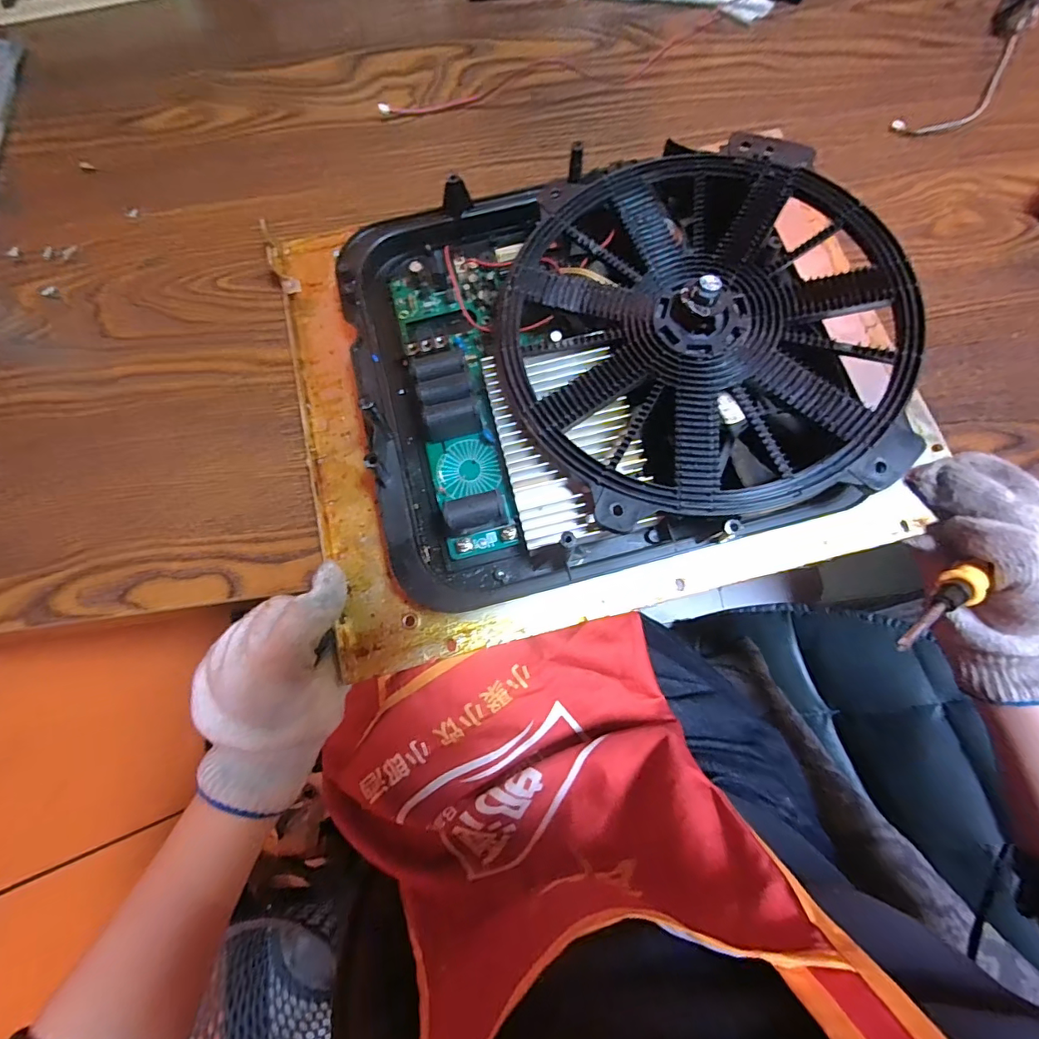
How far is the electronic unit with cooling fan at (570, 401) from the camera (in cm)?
30.7
